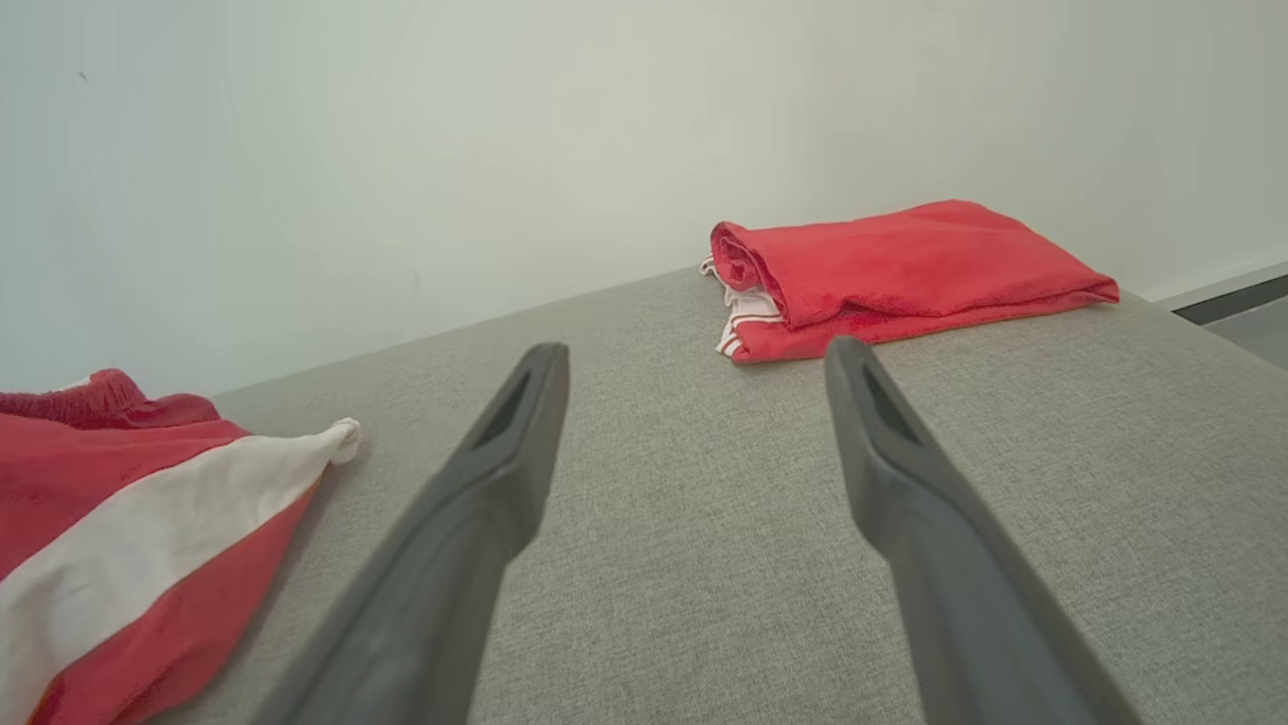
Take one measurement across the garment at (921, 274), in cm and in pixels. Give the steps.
True span: about 20.6 cm
Opposite edges: (726, 294), (1076, 259)
Apparent span = sqrt((1076 - 726)^2 + (294 - 259)^2) = 352 px
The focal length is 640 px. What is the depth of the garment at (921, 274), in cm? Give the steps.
Depth = focal length * true span / apparent span = 640 * 20.6 / 352 = 37.5 cm
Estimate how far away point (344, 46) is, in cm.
53.2
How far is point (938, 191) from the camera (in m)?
0.692
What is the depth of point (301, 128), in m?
0.549
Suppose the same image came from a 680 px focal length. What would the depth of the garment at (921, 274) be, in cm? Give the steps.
Depth = focal length * true span / apparent span = 680 * 20.6 / 352 = 39.8 cm
